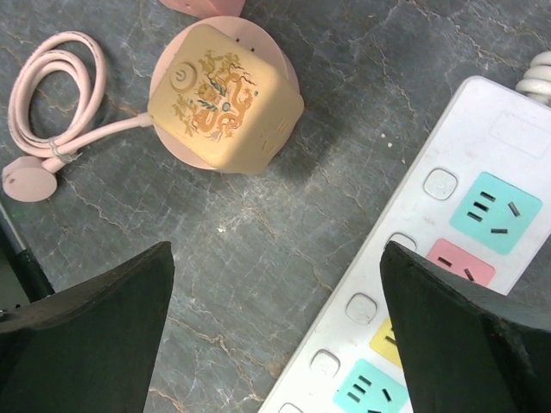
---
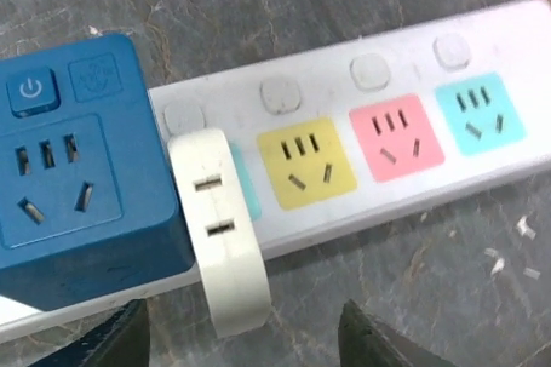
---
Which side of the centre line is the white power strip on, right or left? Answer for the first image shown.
right

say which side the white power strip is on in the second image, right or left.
right

